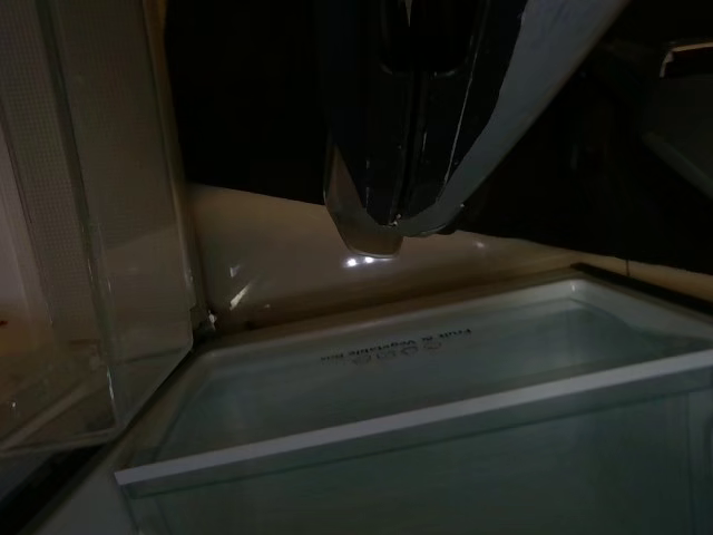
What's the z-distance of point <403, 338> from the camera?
Approximately 49.7 cm.

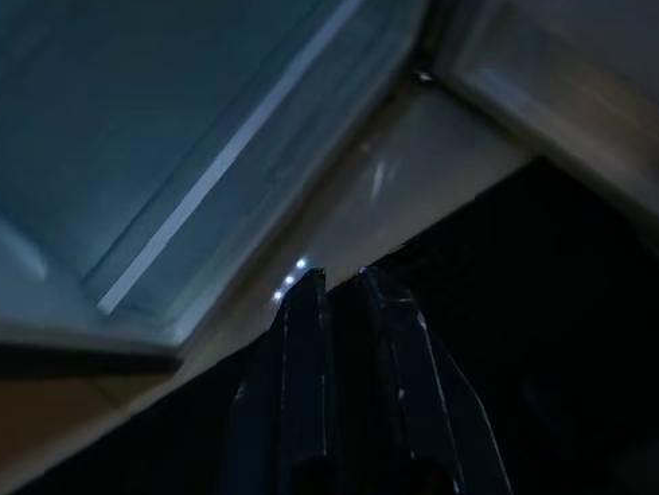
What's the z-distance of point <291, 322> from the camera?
Approximately 8.9 cm.

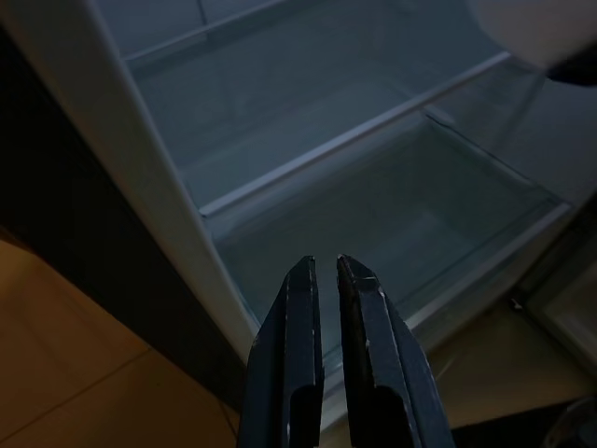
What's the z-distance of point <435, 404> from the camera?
Approximately 6.4 cm.

